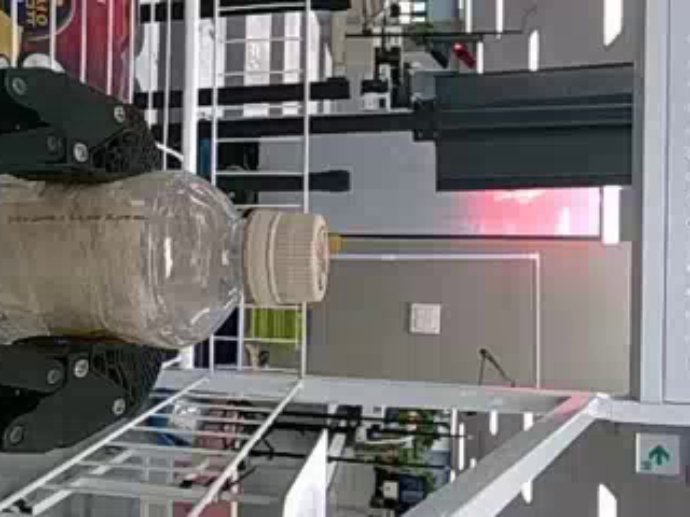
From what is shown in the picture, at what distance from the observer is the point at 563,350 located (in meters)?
1.882

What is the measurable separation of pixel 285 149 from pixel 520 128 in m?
1.170

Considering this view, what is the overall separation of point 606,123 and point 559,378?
1.056 meters

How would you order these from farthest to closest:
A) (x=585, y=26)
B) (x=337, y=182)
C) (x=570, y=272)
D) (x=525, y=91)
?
(x=585, y=26)
(x=570, y=272)
(x=337, y=182)
(x=525, y=91)

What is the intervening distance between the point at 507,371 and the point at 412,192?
83.3 cm

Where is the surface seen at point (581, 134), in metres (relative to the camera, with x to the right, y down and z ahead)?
(0.635, -0.335, 1.277)

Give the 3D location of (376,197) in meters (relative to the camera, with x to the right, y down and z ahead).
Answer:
(0.135, -0.269, 2.059)

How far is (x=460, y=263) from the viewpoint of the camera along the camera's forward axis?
1958mm

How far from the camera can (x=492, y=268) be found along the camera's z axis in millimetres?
1932

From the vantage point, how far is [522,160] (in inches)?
51.41

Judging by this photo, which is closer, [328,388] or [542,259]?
[328,388]

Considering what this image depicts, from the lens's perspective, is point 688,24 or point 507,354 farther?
point 507,354

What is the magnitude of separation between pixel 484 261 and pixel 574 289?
363 mm

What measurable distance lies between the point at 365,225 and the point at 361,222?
0.85 inches

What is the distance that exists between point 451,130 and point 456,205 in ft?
2.569

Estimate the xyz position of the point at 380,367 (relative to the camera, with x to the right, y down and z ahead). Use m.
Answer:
(0.150, 0.463, 2.003)

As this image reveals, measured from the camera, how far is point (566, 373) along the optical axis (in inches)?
74.07

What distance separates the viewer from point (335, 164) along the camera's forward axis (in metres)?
2.098

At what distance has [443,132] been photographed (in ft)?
4.137

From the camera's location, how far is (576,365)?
73.87 inches

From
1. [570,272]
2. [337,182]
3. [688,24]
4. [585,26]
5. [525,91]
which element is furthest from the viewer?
[585,26]

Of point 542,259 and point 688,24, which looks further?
point 542,259

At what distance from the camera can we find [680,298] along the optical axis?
0.332 metres
